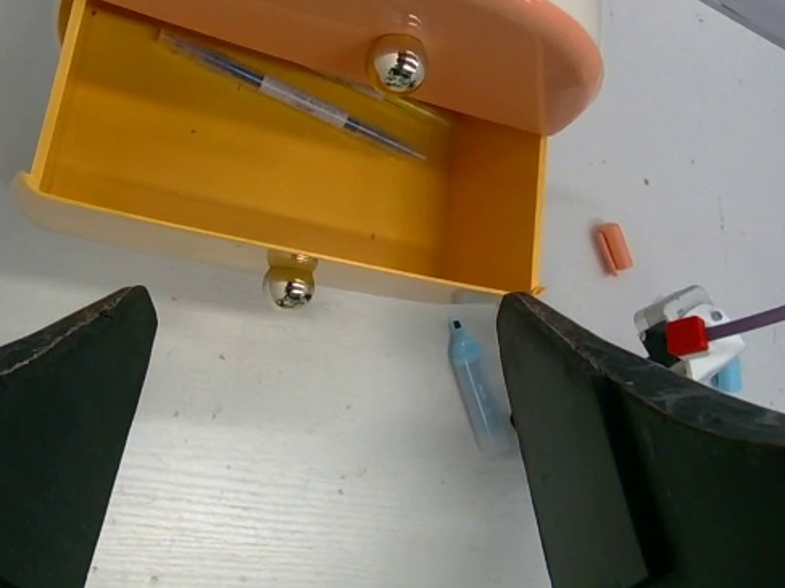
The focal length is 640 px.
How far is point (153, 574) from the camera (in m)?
0.365
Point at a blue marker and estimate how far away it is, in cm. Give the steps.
Location: (489, 421)
Edge pixels: (456, 321), (499, 453)
Span in the image = sqrt((499 - 456)**2 + (453 - 321)**2) = 139 px
True span ~ 10.5 cm
Distance from the camera = focal length * true span / span in the image = 640 * 10.5 / 139 = 48.3 cm
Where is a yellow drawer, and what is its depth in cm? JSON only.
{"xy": [161, 155], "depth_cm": 29.9}
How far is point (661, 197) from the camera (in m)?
0.593
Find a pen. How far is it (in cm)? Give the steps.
Location: (213, 58)
Edge pixels: (161, 36), (424, 158)
Span in the image = sqrt((424 - 161)**2 + (158 - 36)**2) = 290 px
True span ~ 15.4 cm
Distance from the camera = focal length * true span / span in the image = 640 * 15.4 / 290 = 34.0 cm
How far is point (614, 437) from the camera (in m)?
0.085
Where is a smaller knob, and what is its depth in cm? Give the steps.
Location: (395, 65)
Edge pixels: (395, 34), (395, 94)
Span in the image = 94 - 34 = 60 px
True span ~ 2.1 cm
Distance from the camera = focal length * true span / span in the image = 640 * 2.1 / 60 = 22.4 cm
